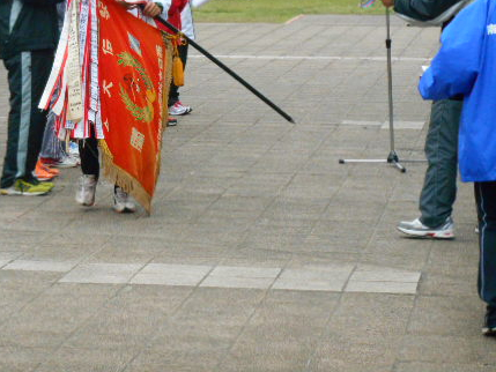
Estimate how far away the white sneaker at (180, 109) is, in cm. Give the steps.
Edges: (169, 110), (192, 108)
Actual size across the line of sight ~ 17.3 cm
Apparent size = sqrt((192 - 169)**2 + (110 - 108)**2) = 23 px
Focal length ~ 2580 px
Depth = focal length * actual size / apparent size = 2580 * 17.3 / 23 = 1940.6 cm
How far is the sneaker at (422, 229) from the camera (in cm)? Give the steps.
Edges: (397, 227), (453, 230)
Actual size across the line of sight ~ 27.4 cm
Apparent size = sqrt((453 - 397)**2 + (230 - 227)**2) = 56 px
Depth = focal length * actual size / apparent size = 2580 * 27.4 / 56 = 1262.4 cm
